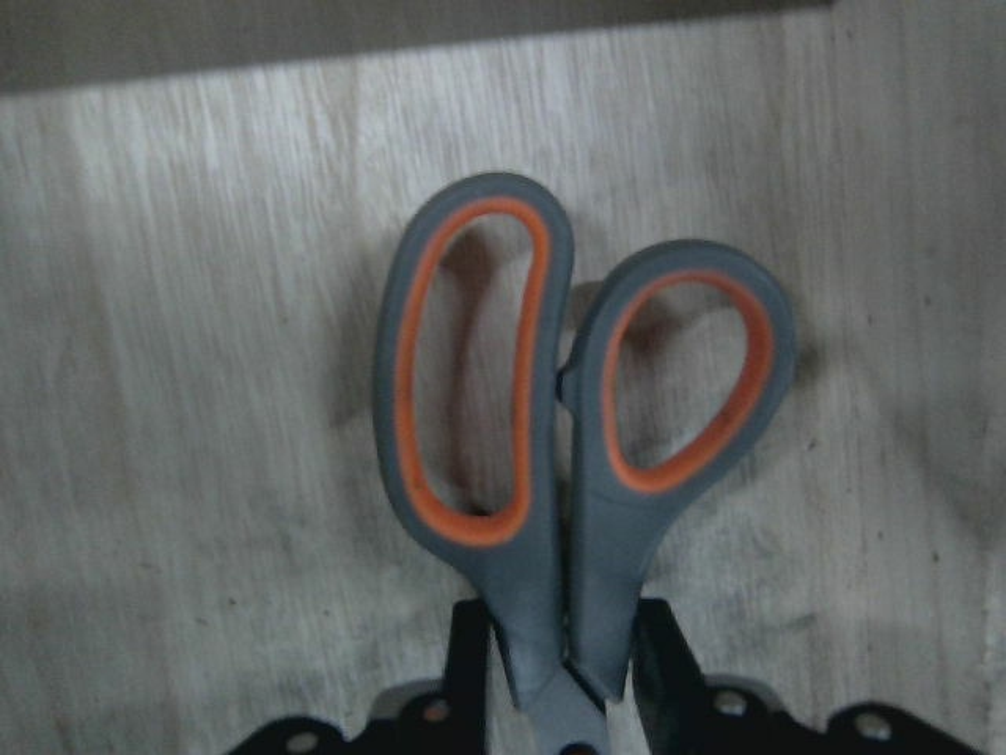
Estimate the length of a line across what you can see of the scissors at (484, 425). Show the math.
Actual span ≈ 6.4 cm
Edges: (374, 370), (673, 519)
Apparent span = √((673 - 374)² + (519 - 370)²) = 334 px
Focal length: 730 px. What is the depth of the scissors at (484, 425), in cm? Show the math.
Distance = focal length · actual span / apparent span = 730 · 6.4 / 334 = 14.0 cm
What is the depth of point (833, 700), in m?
0.174
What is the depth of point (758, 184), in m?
0.152
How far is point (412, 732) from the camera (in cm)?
10.8
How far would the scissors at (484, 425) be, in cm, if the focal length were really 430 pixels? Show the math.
Distance = focal length · actual span / apparent span = 430 · 6.4 / 334 = 8.2 cm
